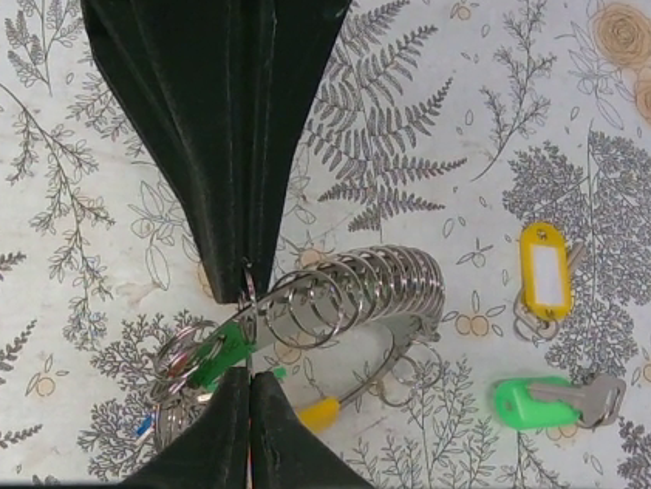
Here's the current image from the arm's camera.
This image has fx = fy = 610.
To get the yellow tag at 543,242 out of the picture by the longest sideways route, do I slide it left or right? left
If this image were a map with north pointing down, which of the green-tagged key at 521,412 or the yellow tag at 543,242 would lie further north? the green-tagged key
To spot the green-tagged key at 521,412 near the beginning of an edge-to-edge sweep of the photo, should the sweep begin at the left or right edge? right
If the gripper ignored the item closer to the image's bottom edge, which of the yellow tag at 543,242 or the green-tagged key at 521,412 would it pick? the yellow tag
